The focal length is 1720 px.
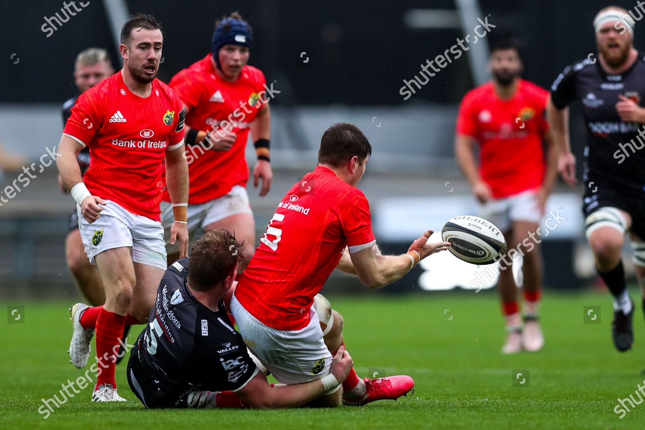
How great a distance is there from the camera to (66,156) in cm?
1098

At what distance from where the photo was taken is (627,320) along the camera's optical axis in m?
14.3

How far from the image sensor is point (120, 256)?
11281 mm

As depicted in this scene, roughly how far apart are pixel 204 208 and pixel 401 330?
333 inches

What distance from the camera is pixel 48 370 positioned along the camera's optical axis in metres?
15.5

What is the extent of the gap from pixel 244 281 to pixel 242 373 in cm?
56

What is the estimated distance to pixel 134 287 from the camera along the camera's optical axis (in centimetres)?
1148

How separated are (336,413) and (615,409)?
177cm

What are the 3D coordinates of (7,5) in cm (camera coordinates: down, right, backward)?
(-377, -567, -3089)

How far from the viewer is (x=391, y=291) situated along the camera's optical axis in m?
34.6

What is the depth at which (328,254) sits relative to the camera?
987 cm

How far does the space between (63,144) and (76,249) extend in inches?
182

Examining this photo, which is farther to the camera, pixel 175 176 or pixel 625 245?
pixel 625 245

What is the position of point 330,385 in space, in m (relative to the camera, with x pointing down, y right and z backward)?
(1.00, 0.05, -10.06)

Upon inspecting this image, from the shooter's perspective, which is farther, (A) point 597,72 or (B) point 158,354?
(A) point 597,72

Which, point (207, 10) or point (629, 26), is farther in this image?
point (207, 10)

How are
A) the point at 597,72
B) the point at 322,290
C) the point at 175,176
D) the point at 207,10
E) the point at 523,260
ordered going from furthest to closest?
the point at 322,290 → the point at 207,10 → the point at 523,260 → the point at 597,72 → the point at 175,176

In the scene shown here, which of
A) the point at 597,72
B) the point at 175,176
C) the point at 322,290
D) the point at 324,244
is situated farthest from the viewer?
the point at 322,290

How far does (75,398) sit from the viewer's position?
38.0 feet

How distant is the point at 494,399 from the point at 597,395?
2.79 ft

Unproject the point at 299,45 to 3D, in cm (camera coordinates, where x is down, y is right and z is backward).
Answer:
(-408, -56, -4147)

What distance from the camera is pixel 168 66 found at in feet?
89.8

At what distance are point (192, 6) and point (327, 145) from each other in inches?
697
